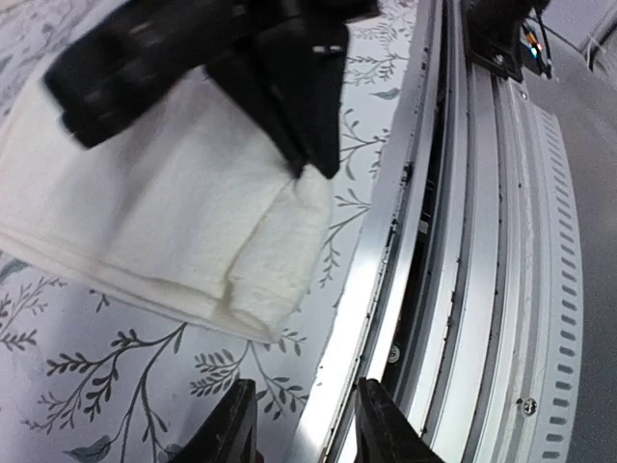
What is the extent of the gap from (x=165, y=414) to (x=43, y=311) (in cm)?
8.1

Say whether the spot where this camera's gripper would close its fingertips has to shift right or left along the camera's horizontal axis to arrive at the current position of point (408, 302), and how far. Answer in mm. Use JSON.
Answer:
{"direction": "right", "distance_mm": 54}

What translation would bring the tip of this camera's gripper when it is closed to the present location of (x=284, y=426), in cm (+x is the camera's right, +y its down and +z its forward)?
(-0.9, 3.5, 3.1)

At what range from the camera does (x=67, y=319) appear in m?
0.13

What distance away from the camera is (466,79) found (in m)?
0.26

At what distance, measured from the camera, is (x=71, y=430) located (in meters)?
0.10

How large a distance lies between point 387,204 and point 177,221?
0.11m

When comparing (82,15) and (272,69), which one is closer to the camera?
(272,69)

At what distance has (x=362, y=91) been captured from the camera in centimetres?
22.2

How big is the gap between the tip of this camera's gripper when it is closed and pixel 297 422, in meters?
0.05

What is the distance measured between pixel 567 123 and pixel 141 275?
404 mm

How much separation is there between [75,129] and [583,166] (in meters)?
0.37

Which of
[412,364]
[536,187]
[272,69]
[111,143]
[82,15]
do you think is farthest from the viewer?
[82,15]

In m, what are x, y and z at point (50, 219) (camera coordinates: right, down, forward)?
(-0.142, -0.004, 0.146)

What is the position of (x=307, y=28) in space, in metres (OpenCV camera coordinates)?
(0.001, -0.074, 0.107)

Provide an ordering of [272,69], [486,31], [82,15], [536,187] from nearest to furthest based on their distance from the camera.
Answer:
[272,69] → [536,187] → [82,15] → [486,31]

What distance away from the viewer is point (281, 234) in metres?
0.15

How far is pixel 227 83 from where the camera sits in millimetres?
132

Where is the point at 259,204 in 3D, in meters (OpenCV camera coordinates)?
(-0.022, -0.010, 0.155)

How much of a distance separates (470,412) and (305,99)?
170mm

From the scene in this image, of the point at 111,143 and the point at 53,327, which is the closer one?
the point at 53,327

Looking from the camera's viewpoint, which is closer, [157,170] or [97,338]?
[97,338]

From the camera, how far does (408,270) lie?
6.73 inches

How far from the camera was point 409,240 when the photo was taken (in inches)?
7.00

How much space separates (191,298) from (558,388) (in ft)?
0.72

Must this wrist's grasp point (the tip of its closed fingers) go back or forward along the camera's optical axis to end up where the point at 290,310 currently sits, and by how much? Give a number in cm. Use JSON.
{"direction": "forward", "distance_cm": 4.4}

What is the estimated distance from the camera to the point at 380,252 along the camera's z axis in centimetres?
16.9
